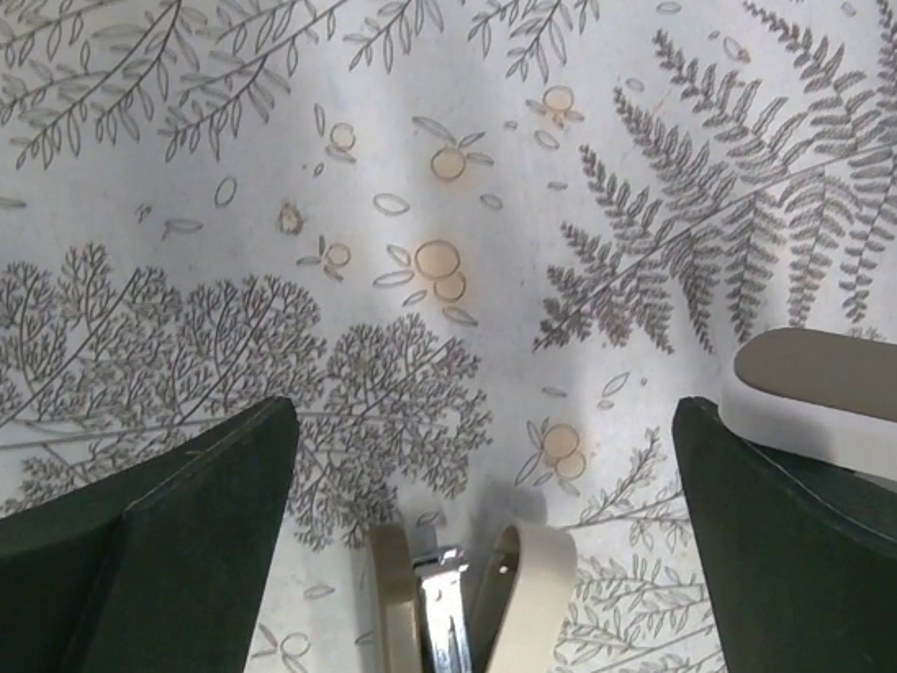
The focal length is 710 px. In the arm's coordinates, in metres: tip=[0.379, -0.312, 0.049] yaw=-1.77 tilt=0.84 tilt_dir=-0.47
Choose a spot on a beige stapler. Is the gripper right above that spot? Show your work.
Beige stapler: at (459, 652)
Where the gripper would land: (451, 377)
Error right in the picture: about -0.004 m
Error up in the picture: about -0.063 m
Picture right, in the arm's axes = (cos(yaw), sin(yaw)) = (cos(-1.77), sin(-1.77)) = (-0.198, -0.980)
Picture up, in the arm's axes = (-sin(yaw), cos(yaw)) = (0.980, -0.198)
Move = error right * picture right + error up * picture up = -0.004 * (-0.198, -0.980) + (-0.063) * (0.980, -0.198) = (-0.061, 0.016) m
New position = tip + move = (0.379, -0.312) + (-0.061, 0.016) = (0.318, -0.296) m
Length of the move = sqrt((-0.061)^2 + 0.016^2) = 0.063 m
Lined up (within 0.02 m)? 0.063 >= 0.02, so no
